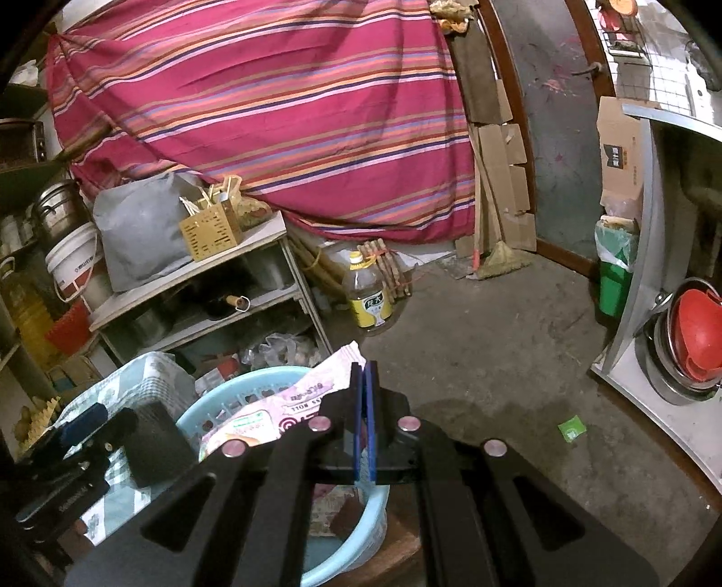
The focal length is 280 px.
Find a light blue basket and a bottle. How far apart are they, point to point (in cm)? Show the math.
Light blue basket: pixel (244, 390), depth ~ 30.0 cm
Bottle: pixel (367, 294), depth ~ 105.2 cm
Offset across the image ~ 20.0 cm
Depth offset = 105.2 - 30.0 = 75.2 cm
Distance = sqrt(offset across the image**2 + depth offset**2) = sqrt(20.0**2 + 75.2**2) = 77.8 cm
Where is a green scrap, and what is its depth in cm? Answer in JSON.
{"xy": [570, 429], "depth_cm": 54.3}
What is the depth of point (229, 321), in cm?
78.7
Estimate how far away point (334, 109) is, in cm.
90.9
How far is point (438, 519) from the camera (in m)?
0.04
